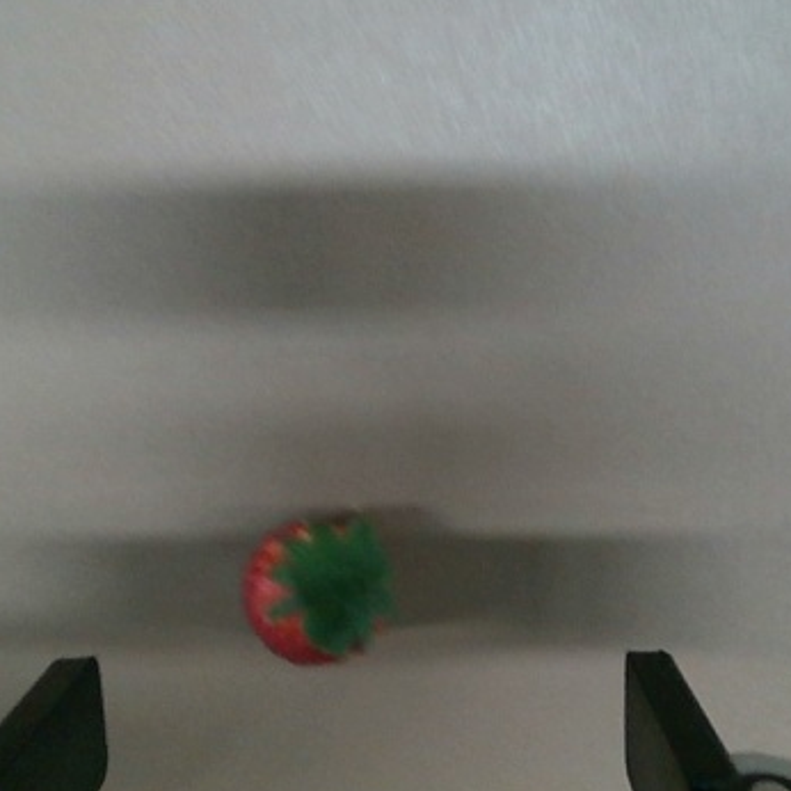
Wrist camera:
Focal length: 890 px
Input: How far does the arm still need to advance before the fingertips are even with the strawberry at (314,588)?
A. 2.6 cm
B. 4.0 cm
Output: A
